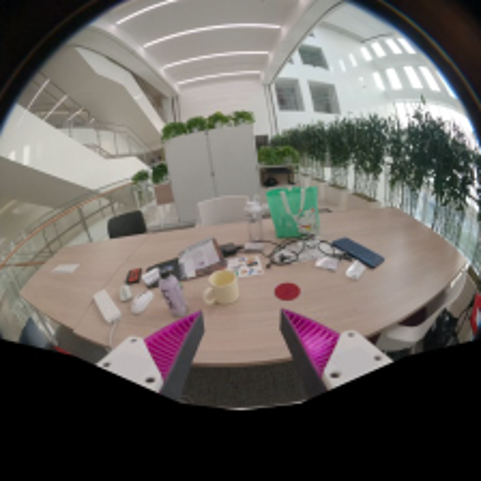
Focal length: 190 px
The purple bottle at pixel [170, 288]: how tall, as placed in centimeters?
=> about 15.4 centimeters
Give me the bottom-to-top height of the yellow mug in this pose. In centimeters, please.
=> about 7.9 centimeters
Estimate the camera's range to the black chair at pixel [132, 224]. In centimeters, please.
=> about 166.6 centimeters
